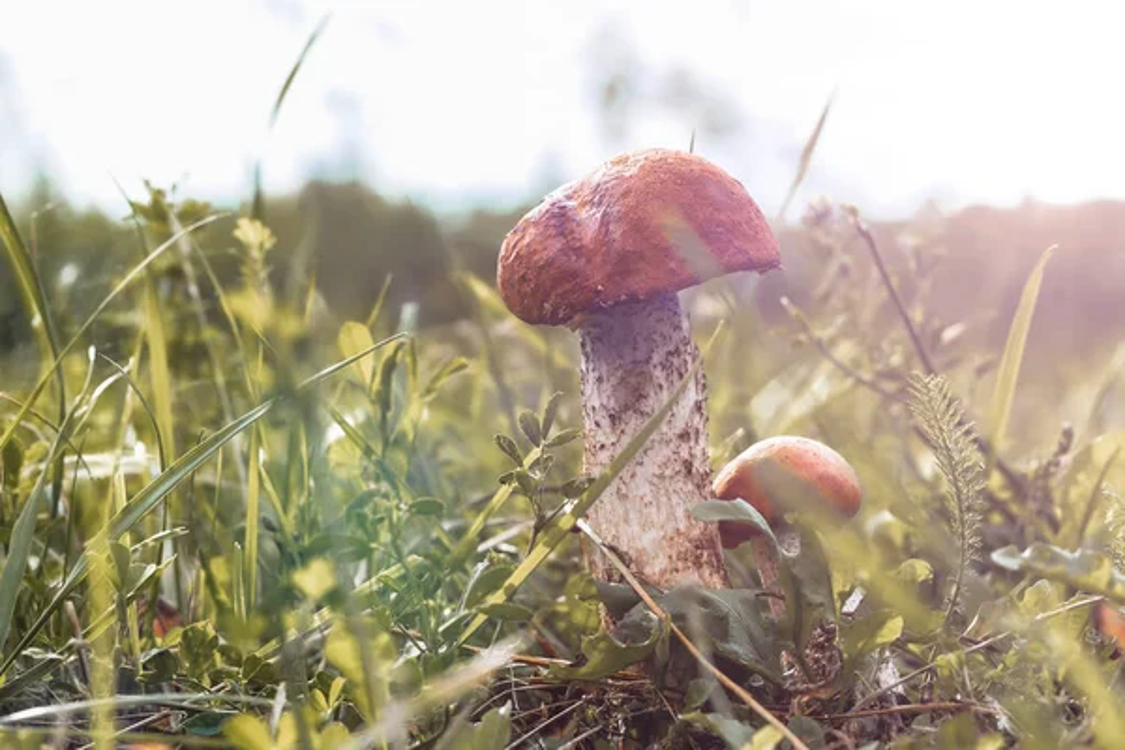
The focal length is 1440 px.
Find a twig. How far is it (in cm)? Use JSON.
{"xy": [975, 649], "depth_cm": 38.4}
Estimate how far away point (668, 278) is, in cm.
40.7
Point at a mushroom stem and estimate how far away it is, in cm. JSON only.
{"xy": [666, 460], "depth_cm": 44.9}
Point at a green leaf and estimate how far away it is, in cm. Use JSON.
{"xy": [585, 501], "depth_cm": 37.3}
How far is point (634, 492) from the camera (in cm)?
45.0
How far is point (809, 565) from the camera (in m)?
0.39
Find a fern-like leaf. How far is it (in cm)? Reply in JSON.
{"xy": [953, 465], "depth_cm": 37.6}
